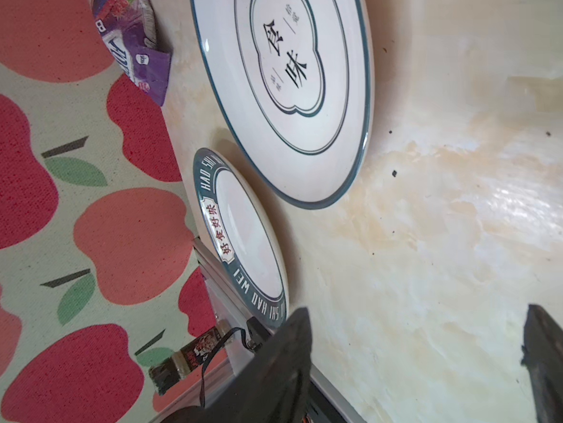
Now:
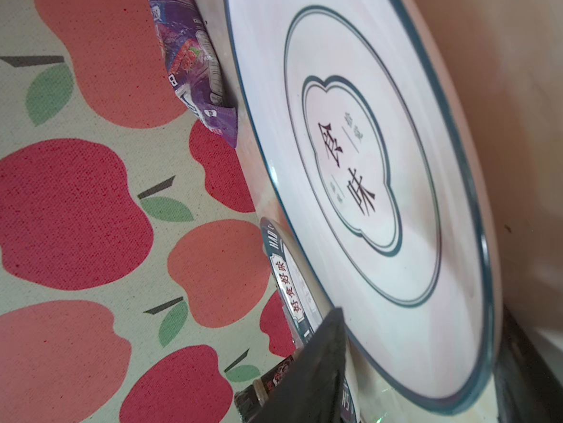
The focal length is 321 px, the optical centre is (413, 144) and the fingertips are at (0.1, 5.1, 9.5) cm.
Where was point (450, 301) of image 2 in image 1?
[350, 123]
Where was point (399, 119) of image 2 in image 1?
out of view
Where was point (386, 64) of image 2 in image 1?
out of view
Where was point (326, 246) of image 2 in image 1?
[263, 138]
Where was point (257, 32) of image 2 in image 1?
out of view
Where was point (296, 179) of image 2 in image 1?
[240, 88]
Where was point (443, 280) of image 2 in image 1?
[348, 110]
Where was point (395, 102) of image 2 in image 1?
out of view
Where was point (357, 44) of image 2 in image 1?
out of view
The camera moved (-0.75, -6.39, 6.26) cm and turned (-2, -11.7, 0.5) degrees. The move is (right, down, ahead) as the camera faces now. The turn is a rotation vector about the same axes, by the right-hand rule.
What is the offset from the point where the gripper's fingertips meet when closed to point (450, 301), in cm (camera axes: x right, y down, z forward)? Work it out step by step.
Match in image 1: (350, 123)
Lens distortion: small
With the camera's turn undone = (350, 123) rotated by (2, 11.7, -0.5) degrees = (416, 112)
Shift in y = 112 - 301 = -189 px
Pixels from centre = 112 - 144 = -32 px
Depth = (focal length · move down - pixels from centre · move ahead) / shift = (321 · (-6.39) - (-32) · 6.26) / (-189) = (-2051.19 - (-200.32)) / (-189) = -1850.87 / (-189) = 9.8 cm
Right of the camera ≈ 1.1 cm
Down from the camera ≈ 4.5 cm
From the fingertips = (right, down, depth) - fingertips = (1.1, 4.5, 9.8) - (0.1, 5.1, 9.5) = (1.0, -0.6, 0.3) cm
Between the fingers? maybe
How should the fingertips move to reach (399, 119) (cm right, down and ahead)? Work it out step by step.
Match in image 1: out of view, so can't triangulate
Estimated depth ≈ 8.6 cm
Right of the camera = (x - centre x) · depth / focal length = (399 - 413) · 8.6 / 321 = -0.4 cm
Down from the camera = (y - centre y) · depth / focal length = (119 - 144) · 8.6 / 321 = -0.7 cm
From the fingertips = (right, down, depth) - fingertips = (-0.4, -0.7, 8.6) - (0.1, 5.1, 9.5) = (-0.5, -5.8, -0.9) cm
Between the fingers? no
